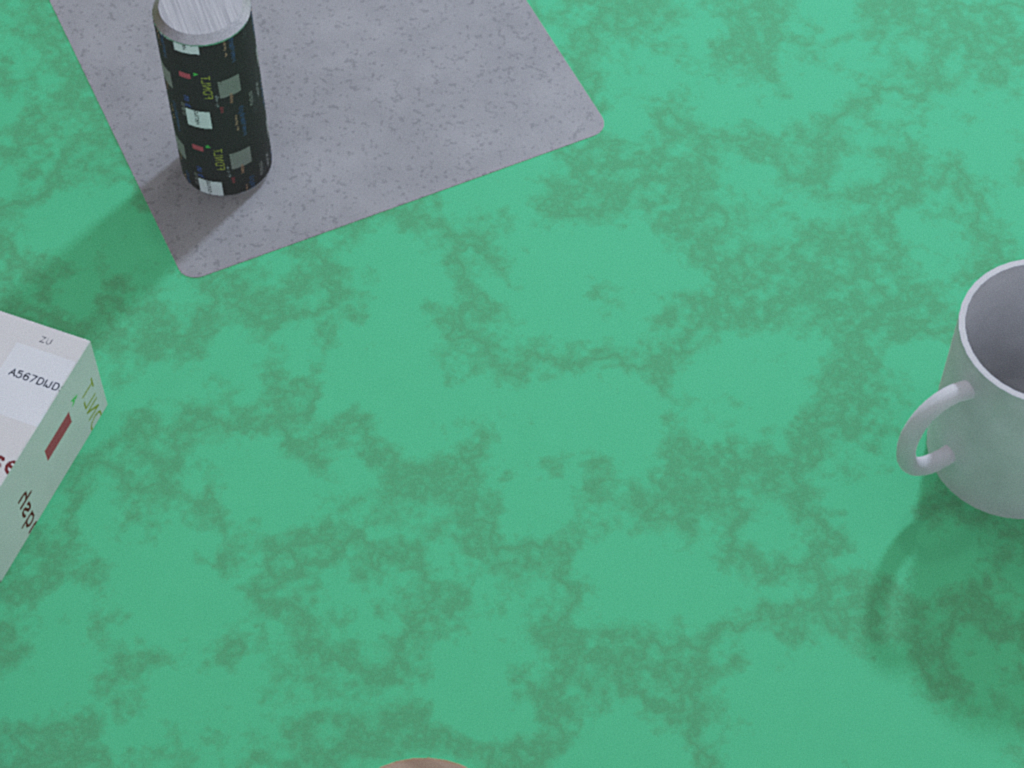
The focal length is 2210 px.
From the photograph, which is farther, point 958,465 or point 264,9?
point 264,9

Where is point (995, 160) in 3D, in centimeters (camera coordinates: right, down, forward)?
(28.4, -13.1, 129.8)

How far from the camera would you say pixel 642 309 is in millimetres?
1237

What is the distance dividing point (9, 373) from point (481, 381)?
252 mm

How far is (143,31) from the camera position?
135.7cm

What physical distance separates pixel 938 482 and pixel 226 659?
384 mm

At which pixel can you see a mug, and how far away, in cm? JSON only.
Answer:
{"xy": [977, 402], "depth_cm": 110.0}

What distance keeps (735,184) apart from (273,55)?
29.4cm

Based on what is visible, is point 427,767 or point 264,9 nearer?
point 427,767

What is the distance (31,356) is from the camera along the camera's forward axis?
114.5 centimetres

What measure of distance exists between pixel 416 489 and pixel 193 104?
9.74 inches

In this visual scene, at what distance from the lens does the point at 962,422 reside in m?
1.12

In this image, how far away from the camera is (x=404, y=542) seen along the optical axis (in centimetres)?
115.1

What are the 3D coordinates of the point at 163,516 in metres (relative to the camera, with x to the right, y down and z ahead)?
(-0.183, 0.070, 1.161)

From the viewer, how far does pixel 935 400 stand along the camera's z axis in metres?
1.09

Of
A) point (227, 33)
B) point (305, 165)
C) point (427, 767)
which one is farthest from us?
point (305, 165)

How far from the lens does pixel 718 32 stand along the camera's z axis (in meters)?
1.36

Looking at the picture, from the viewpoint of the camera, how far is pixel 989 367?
119.5cm
